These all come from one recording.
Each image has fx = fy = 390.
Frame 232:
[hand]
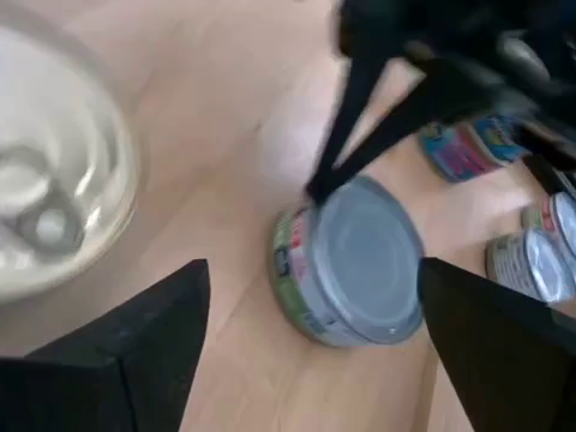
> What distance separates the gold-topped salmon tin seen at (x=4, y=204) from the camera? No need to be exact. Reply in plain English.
Measured from the camera, the gold-topped salmon tin seen at (x=4, y=204) is 97 millimetres away.
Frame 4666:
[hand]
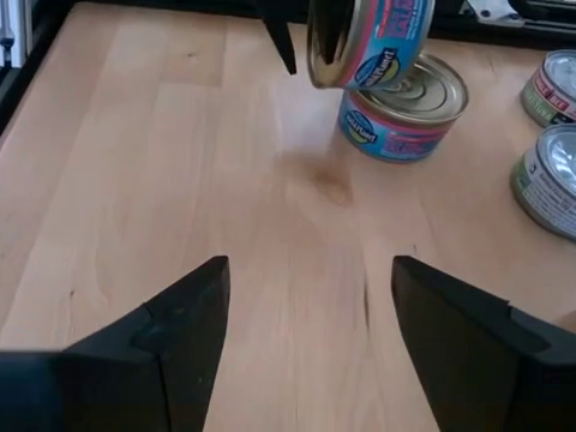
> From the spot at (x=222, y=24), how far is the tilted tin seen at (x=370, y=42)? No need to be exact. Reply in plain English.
The distance of the spot at (x=222, y=24) from the tilted tin seen at (x=370, y=42) is about 214 millimetres.
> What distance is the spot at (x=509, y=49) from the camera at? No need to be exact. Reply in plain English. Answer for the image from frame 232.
The distance from the camera to the spot at (x=509, y=49) is 149 millimetres.
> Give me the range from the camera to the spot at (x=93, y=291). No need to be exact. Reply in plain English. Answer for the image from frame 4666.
The camera sees the spot at (x=93, y=291) at a depth of 200 millimetres.
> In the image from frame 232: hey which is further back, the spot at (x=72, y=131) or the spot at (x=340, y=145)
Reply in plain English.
Between the spot at (x=72, y=131) and the spot at (x=340, y=145), the more distant from the lens is the spot at (x=340, y=145).
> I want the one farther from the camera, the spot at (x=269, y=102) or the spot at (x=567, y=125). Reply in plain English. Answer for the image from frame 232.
For the spot at (x=269, y=102) versus the spot at (x=567, y=125), the deeper object is the spot at (x=269, y=102).
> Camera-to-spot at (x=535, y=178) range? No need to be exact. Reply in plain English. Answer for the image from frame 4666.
The distance between the lens and the spot at (x=535, y=178) is 264 millimetres.
